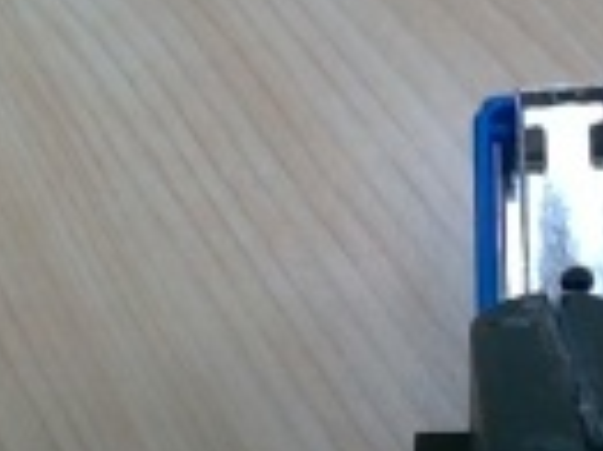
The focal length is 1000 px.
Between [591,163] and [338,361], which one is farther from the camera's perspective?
[338,361]

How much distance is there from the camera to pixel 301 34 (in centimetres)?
20.7

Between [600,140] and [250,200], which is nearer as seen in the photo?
[600,140]

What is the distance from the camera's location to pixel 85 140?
0.205 m

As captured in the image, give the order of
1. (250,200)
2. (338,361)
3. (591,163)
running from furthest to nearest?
(250,200) → (338,361) → (591,163)

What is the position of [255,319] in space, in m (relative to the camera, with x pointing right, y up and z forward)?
(-0.007, -0.016, 0.173)

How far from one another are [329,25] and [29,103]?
6.1 cm

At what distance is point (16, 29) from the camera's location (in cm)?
22.7

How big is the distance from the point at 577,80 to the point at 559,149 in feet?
0.234

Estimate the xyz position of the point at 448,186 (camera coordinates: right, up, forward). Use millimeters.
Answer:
(27, 7, 178)

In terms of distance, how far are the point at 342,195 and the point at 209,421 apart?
0.154ft

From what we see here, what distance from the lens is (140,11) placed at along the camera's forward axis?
0.221m

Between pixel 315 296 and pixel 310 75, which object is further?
pixel 310 75

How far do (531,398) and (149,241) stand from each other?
11.5 cm

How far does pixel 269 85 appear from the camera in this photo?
20.2 centimetres

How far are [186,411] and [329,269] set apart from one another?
3.4 cm

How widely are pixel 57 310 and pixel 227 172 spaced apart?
3.9 centimetres

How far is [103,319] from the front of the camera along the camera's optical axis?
7.09 inches

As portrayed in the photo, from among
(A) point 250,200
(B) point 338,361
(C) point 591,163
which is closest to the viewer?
(C) point 591,163

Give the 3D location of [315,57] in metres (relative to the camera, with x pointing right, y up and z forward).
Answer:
(0.004, 0.032, 0.203)

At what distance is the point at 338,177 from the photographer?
0.185 metres

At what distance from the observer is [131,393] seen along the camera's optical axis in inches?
6.72

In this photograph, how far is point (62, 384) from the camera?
17.5 cm
